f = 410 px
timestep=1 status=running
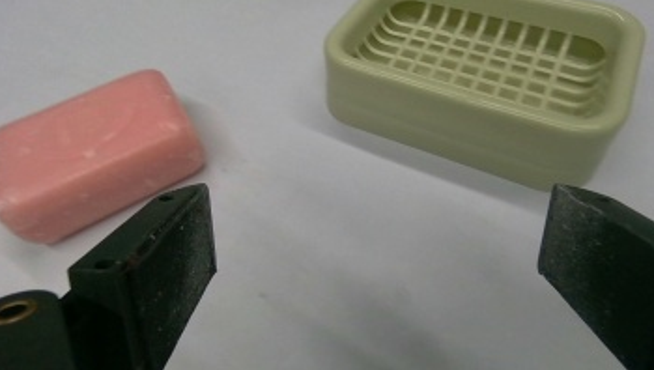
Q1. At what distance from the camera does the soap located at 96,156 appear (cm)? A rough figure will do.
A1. 16cm.

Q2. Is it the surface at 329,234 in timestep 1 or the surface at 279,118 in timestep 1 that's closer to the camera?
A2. The surface at 329,234 in timestep 1.

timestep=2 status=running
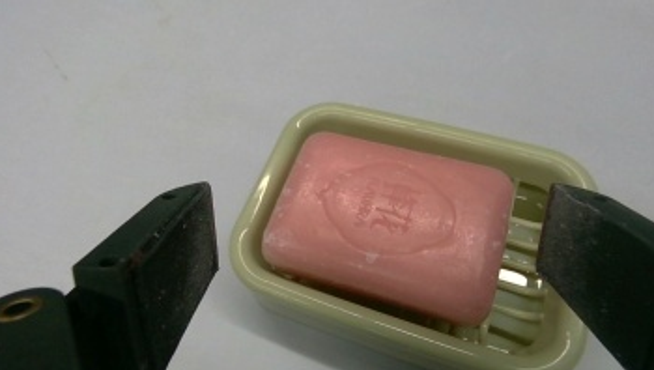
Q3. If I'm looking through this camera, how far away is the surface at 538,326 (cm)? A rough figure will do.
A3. 13cm.

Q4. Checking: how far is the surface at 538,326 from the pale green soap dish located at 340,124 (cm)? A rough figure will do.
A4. 10cm.

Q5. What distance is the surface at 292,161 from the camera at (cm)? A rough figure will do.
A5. 17cm.

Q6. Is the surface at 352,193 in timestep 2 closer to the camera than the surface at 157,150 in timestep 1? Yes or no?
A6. Yes.

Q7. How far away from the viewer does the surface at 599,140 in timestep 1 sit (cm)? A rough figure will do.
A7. 14cm.

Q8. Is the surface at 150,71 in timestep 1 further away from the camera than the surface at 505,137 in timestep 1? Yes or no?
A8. Yes.

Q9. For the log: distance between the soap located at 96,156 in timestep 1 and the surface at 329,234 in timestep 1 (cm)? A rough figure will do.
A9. 9cm.

